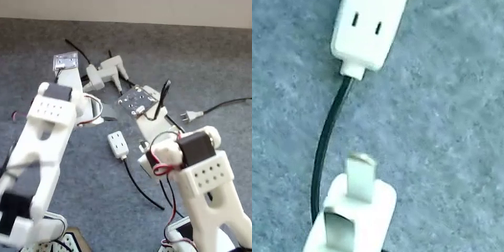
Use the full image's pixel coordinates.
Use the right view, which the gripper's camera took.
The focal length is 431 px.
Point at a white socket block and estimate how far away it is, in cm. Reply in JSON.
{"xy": [372, 11], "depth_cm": 20.5}
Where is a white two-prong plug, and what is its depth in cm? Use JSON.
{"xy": [351, 224], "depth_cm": 10.5}
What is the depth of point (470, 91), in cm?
23.6
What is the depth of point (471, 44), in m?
0.232
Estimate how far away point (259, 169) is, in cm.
23.5
